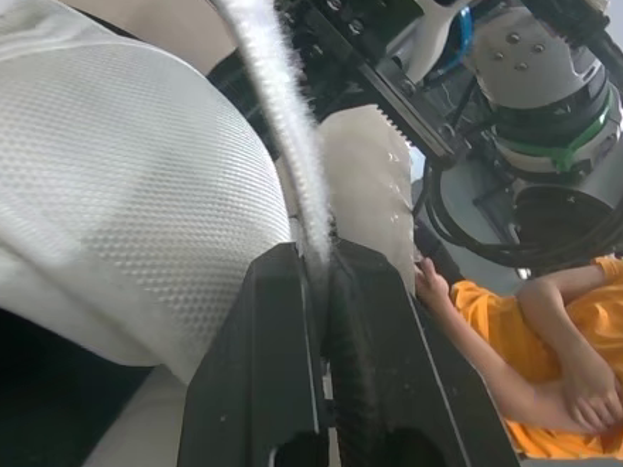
- At what distance from the camera does point (65, 319) appear?
- Approx. 0.080 metres.
- Estimate how far from the lens point (128, 99) is.
- Approx. 0.106 metres.
- Which one is closer to the lens, point (575, 108) or point (183, 248), in this image?
- Point (183, 248).
- Give the 3D distance separating point (183, 248) and point (326, 225).
- Approx. 0.023 metres.
- How much distance separates the camera from point (336, 297)?
- Approx. 0.078 metres.
- distance point (65, 319) and point (575, 108)
- Approx. 0.261 metres.
- Tell me how far into the scene point (105, 314) sits, measured from the camera.
- Approx. 0.081 metres.
- Looking at this photo, what's the depth of point (326, 225)?
- Approx. 0.090 metres.
